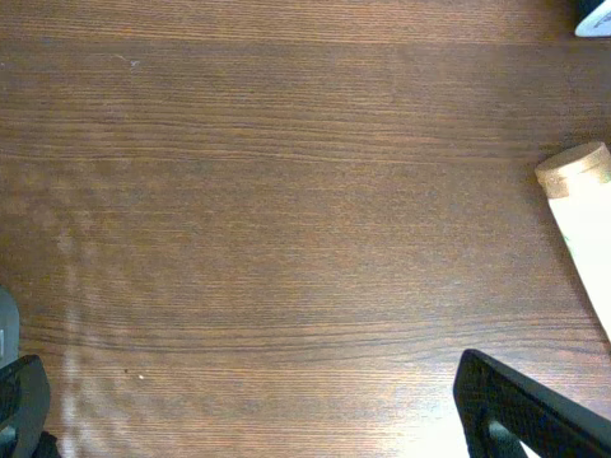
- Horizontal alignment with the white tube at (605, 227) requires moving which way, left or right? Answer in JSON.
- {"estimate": "right"}
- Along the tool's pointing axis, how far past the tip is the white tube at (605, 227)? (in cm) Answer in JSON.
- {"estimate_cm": 23.4}
